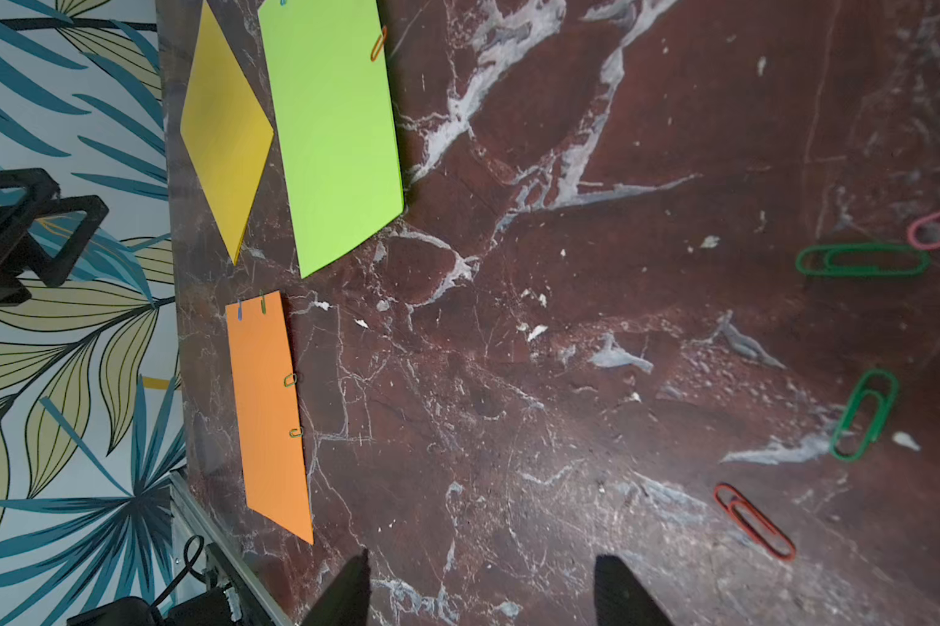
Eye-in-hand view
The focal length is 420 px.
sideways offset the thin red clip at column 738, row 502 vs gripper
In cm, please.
right by 9
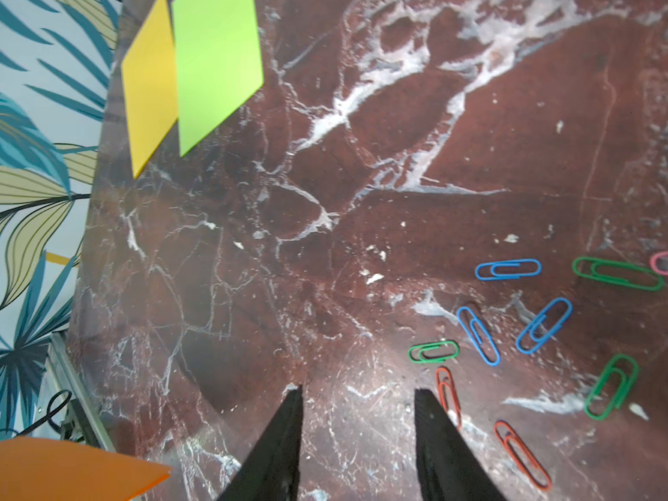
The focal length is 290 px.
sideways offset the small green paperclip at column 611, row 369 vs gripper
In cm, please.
right by 10
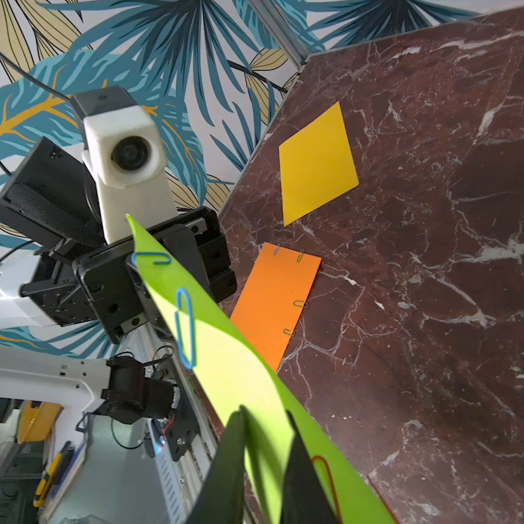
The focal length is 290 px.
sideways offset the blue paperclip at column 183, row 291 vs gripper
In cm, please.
left by 3
